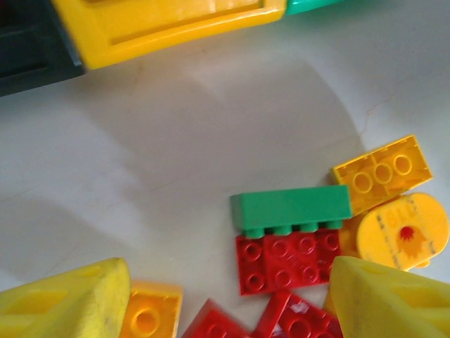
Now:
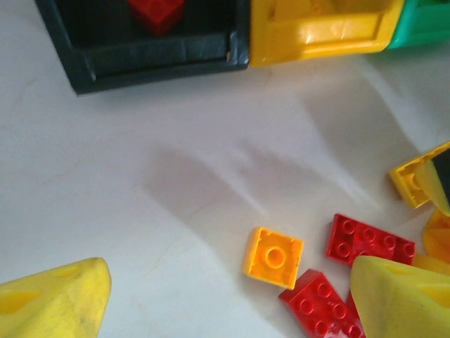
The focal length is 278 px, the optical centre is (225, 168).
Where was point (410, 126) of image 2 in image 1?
[333, 111]
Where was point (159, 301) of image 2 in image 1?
out of view
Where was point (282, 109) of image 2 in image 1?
[160, 114]
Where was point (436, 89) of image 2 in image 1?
[367, 57]
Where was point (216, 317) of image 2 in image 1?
out of view
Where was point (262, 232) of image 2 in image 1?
hidden
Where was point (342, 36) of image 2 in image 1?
[212, 9]
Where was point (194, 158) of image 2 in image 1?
[43, 199]
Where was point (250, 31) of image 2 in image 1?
[63, 22]
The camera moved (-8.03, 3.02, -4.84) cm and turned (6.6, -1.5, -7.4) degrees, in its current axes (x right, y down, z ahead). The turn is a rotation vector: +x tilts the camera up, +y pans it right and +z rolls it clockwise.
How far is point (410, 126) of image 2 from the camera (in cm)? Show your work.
In image 1: (333, 111)
Lens distortion: small
With the camera's turn undone = (333, 111) rotated by (-6.6, 1.5, 7.4) degrees = (344, 158)
Disparity in x = 344 - 410 = -66 px
Pixels from centre = 344 - 225 = 119 px
Depth = (focal length × move right - pixels from centre × move ahead) / disparity = (278 × (-8.03) - 119 × (-4.84)) / (-66) = (-2232.34 - (-575.96)) / (-66) = -1656.38 / (-66) = 25.1 cm
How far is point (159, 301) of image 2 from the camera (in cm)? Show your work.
In image 1: out of view, so can't triangulate
Depth by eye ≈ 18.1 cm
